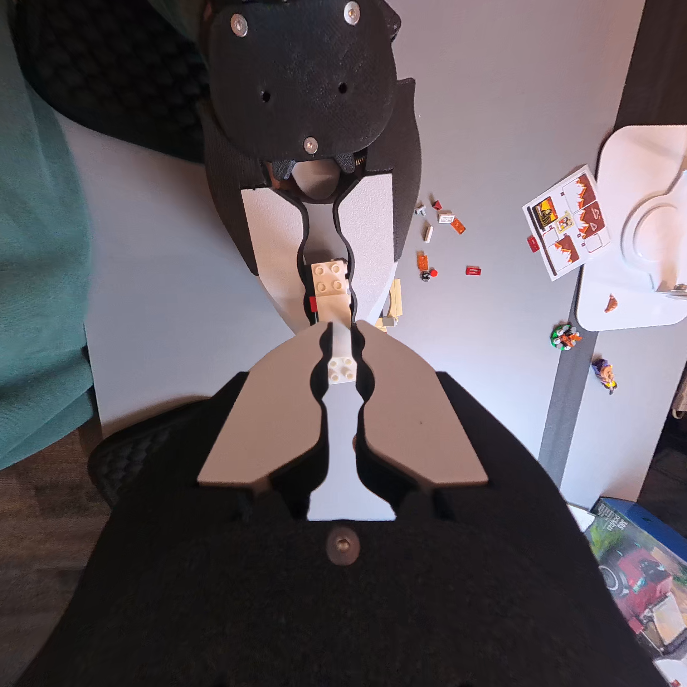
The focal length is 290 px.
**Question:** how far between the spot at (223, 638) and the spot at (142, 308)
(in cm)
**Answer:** 33.7 centimeters

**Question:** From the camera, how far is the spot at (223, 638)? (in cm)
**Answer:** 4.0 centimeters

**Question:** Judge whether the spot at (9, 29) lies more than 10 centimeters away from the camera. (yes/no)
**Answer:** Yes

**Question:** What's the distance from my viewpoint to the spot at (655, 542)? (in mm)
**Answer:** 375 millimeters

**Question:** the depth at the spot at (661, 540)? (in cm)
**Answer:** 37.7 centimeters

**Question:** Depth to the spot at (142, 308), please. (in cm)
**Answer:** 30.4 centimeters

